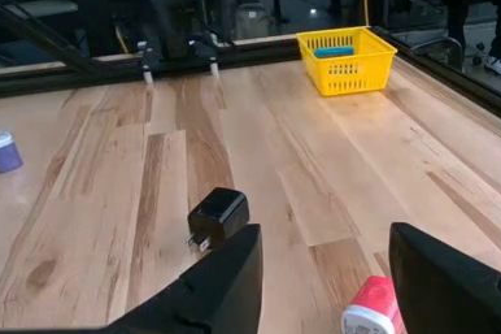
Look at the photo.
(1) Please say distance from gripper finger tip until the red-and-white plug at pixel (x=370, y=321).
Solution: around 13.1 cm
(2) Guess how far the black plug at pixel (x=217, y=217) is from the lens.
Solution: around 30.9 cm
(3) From the jaws, how far left or right is the black plug at pixel (x=217, y=217)?
Solution: left by 6.6 cm
